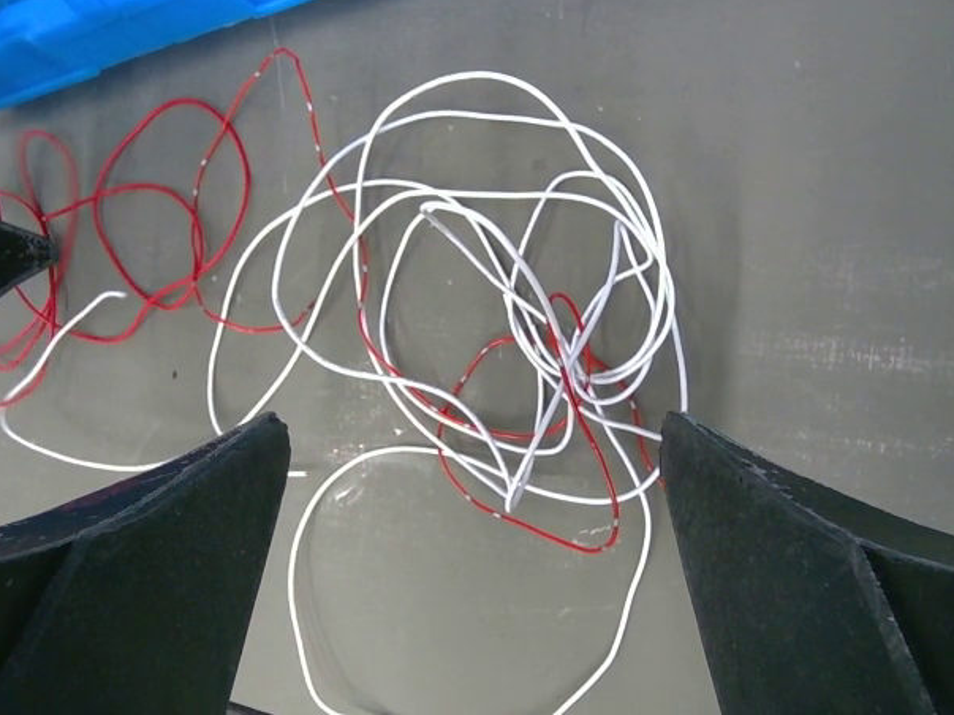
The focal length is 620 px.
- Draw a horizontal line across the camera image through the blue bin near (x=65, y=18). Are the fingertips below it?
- yes
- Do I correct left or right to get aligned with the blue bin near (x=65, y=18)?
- left
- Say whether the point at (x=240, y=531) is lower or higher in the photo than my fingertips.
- lower
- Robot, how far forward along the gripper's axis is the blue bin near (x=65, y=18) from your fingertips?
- 16.0 cm
